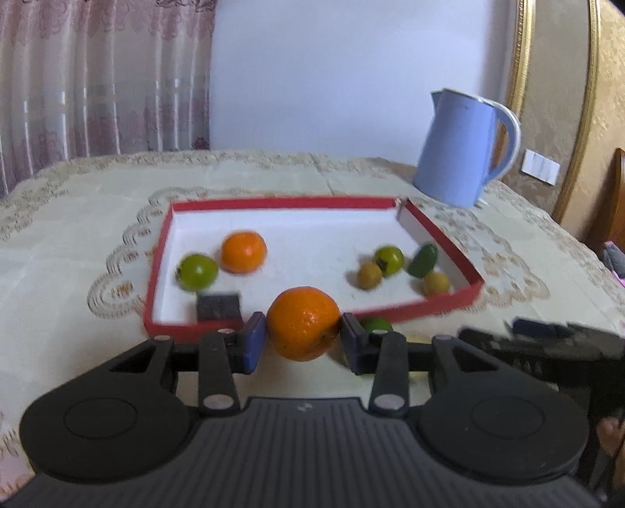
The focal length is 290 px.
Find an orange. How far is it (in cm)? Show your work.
Pixel: (244, 249)
Edges: (221, 252), (266, 252)
Size in the image = 266 - 221 = 45 px
Real size: about 4.3 cm
Depth = focal length * real size / size in the image = 290 * 4.3 / 45 = 27.7 cm
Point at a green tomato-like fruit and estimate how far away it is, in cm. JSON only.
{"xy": [196, 272], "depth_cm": 23.2}
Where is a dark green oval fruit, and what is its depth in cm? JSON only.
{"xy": [424, 262], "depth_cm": 29.5}
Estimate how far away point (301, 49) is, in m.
0.96
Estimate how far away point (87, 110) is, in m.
0.67
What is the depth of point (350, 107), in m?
1.04
